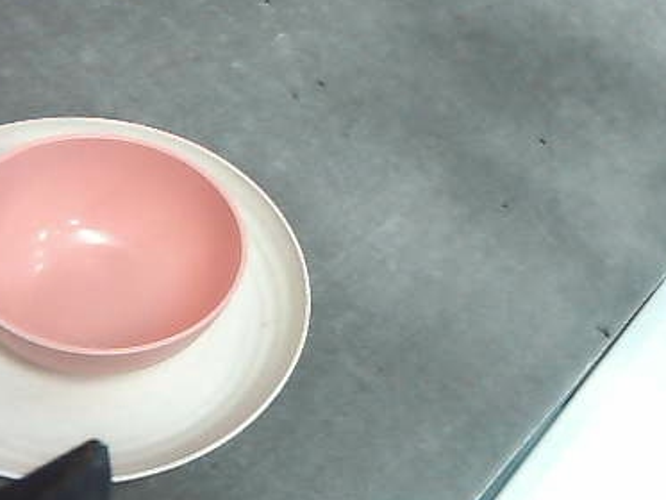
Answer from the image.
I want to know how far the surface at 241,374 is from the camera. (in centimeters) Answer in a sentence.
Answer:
The depth of the surface at 241,374 is 39.9 centimeters.
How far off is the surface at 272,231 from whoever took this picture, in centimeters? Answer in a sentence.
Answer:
Measured from the camera, the surface at 272,231 is 45.5 centimeters away.
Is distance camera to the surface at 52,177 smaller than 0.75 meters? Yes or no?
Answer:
yes
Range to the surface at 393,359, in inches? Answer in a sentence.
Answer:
The surface at 393,359 has a depth from the camera of 17.2 inches.
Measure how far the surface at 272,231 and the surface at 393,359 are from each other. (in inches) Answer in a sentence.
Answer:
Taking depth into account, the surface at 272,231 and the surface at 393,359 are 3.9 inches apart.
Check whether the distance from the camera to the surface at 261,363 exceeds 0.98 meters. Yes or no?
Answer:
no
